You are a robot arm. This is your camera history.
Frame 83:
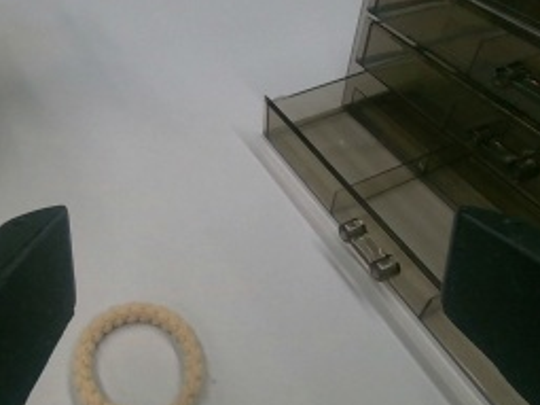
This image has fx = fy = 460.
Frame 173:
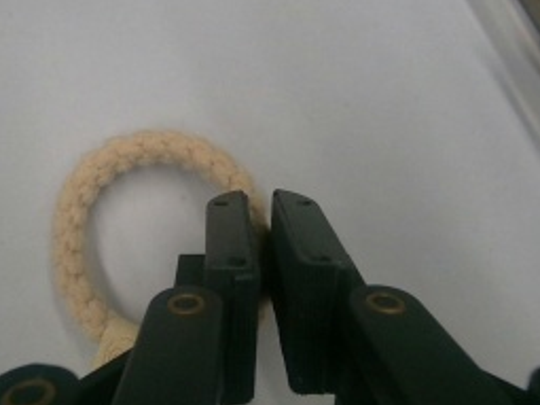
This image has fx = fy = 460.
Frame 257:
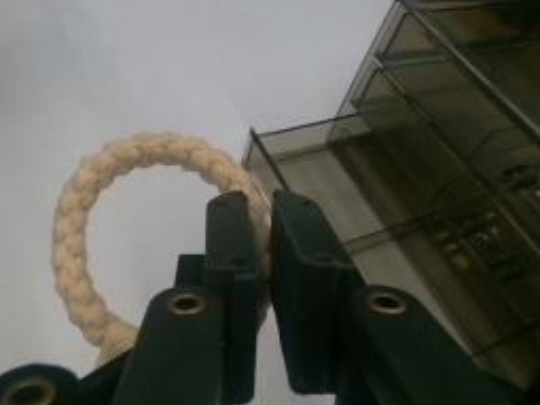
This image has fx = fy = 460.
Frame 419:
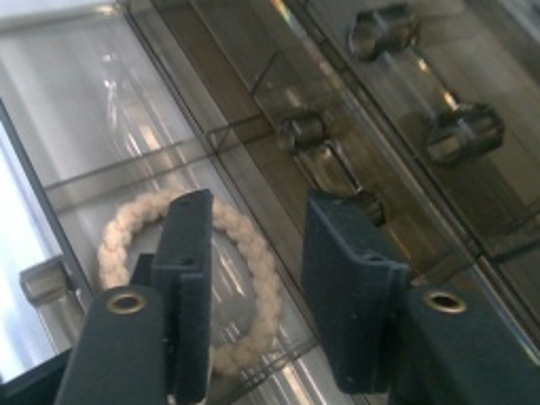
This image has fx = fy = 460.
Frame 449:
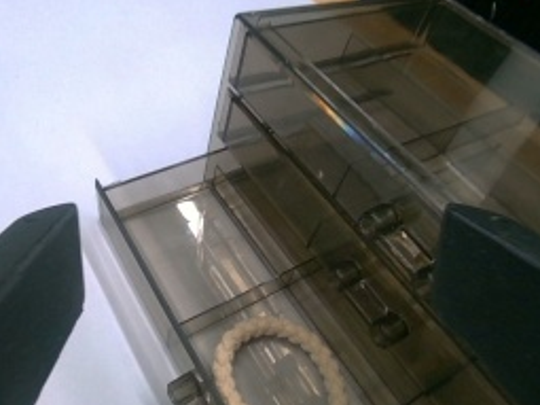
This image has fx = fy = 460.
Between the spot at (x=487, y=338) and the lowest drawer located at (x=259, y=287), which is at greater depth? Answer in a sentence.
That would be the lowest drawer located at (x=259, y=287).
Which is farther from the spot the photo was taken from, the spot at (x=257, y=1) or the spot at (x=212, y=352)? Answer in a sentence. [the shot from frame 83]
The spot at (x=257, y=1) is more distant.
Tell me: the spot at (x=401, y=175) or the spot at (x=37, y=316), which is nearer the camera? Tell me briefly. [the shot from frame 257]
The spot at (x=37, y=316).
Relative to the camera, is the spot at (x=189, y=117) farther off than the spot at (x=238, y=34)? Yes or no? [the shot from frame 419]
yes
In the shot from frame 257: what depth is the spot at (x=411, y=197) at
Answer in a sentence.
That's 260 mm.
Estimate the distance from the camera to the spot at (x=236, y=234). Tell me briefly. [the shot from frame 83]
Estimated at 249 mm.
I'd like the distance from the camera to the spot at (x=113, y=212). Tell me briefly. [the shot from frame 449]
Roughly 200 mm.
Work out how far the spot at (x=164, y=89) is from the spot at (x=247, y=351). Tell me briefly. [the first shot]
About 211 mm apart.
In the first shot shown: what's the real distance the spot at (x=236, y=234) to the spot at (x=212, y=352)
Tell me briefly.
Best guess: 69 mm.
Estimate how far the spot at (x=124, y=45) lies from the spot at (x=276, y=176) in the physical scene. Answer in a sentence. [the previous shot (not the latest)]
It's about 85 mm.
